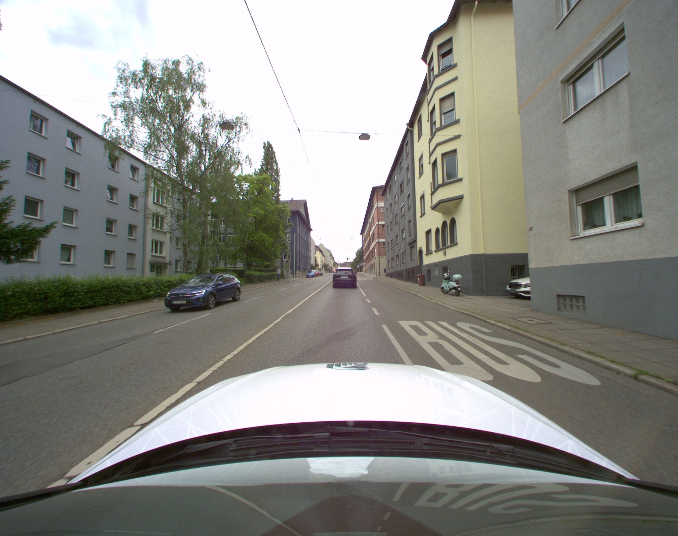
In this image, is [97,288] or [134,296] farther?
[134,296]

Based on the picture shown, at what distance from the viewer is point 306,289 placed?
65.1 feet

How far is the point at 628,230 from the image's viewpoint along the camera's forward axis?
5.61 metres

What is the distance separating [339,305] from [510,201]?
10373 mm

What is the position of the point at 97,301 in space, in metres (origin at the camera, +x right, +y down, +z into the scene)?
(-10.43, 1.46, 10.77)

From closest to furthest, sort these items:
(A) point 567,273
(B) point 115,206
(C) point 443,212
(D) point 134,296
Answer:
(A) point 567,273
(D) point 134,296
(C) point 443,212
(B) point 115,206

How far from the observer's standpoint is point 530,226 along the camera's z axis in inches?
340

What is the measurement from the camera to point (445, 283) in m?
14.2

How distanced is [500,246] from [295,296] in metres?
11.2

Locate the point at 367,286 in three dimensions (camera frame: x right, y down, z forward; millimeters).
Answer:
(2110, 1754, 22230)

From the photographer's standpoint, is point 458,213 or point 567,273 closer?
point 567,273

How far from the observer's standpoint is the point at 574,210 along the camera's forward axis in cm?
708

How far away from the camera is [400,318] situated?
26.1 ft

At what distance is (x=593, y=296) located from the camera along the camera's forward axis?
642 cm

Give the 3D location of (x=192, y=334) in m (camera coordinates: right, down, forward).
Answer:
(-3.76, 1.68, 6.32)

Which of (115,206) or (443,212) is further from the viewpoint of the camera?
(115,206)

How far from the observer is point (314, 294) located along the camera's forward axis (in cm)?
1509

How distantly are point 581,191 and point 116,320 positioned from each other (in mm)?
15122

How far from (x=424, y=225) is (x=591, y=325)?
15.4 metres

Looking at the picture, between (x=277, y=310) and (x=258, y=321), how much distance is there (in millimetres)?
2145

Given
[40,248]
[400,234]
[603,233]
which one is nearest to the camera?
[603,233]

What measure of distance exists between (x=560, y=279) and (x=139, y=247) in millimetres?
31077

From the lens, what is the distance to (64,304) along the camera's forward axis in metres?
9.48
